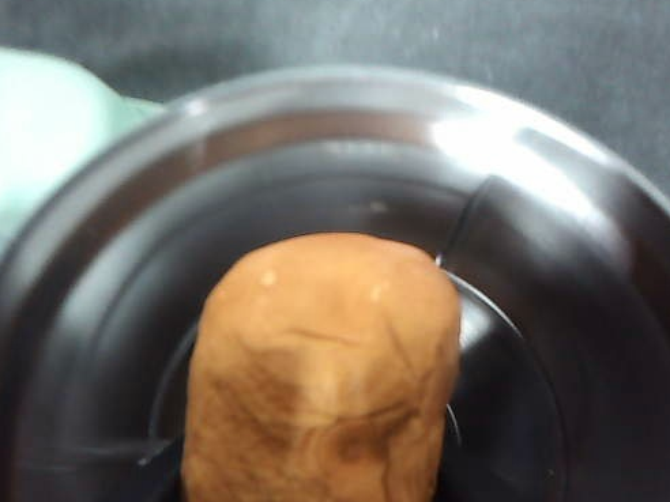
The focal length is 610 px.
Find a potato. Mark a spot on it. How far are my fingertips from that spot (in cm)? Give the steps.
Where the fingertips would meet: at (310, 451), depth ≈ 12.3 cm
Potato: at (320, 430), depth ≈ 9.1 cm
Ahead = object depth − fingertip depth = 9.1 − 12.3 = -3.2 cm
Right of the fingertips ≈ 0.1 cm
Down from the fingertips ≈ -1.1 cm
Distance = √(ahead² + right² + down²) = √((-3.2)² + 0.1² + (-1.1)²) = 3.4 cm
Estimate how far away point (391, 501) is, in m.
0.093
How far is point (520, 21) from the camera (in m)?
0.254
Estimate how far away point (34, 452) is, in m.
0.128
